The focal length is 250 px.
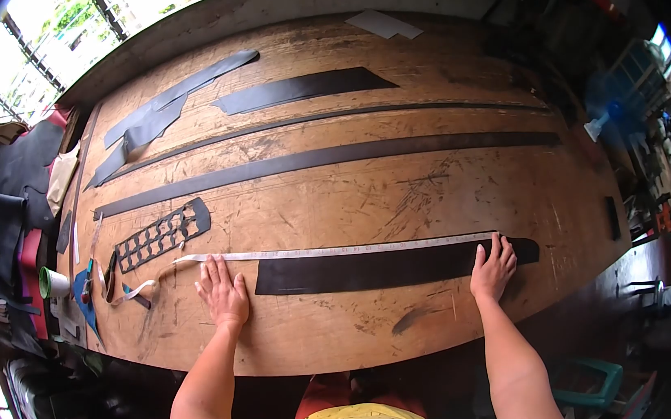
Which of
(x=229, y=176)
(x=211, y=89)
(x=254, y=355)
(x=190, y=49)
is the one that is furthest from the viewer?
(x=190, y=49)

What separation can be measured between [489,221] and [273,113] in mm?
631

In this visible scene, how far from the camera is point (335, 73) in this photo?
685 millimetres

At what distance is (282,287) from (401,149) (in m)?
0.432

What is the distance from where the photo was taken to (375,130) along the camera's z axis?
24.35 inches

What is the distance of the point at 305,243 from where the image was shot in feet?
1.765

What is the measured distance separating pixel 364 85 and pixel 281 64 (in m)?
0.286

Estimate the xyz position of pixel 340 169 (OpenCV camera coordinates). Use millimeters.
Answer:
(11, -95, 590)

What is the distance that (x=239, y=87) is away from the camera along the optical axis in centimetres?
69.1

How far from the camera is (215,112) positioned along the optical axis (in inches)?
26.10

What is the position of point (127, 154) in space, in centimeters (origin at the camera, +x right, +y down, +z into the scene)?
(-70.2, -19.6, 61.7)

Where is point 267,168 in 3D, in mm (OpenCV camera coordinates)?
(-166, -101, 597)

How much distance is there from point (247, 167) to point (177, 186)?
219 mm

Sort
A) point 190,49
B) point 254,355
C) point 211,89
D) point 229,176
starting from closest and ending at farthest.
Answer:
point 254,355, point 229,176, point 211,89, point 190,49

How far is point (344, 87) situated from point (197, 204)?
51.9cm

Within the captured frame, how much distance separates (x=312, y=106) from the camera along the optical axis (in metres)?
0.646

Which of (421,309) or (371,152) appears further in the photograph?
(371,152)

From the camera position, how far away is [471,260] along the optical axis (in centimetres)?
50.1

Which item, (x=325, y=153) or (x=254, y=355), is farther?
(x=325, y=153)

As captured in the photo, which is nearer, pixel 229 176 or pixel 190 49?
pixel 229 176

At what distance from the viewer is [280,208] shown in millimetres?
564

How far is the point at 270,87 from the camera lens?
26.81 inches

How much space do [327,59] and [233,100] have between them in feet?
1.054
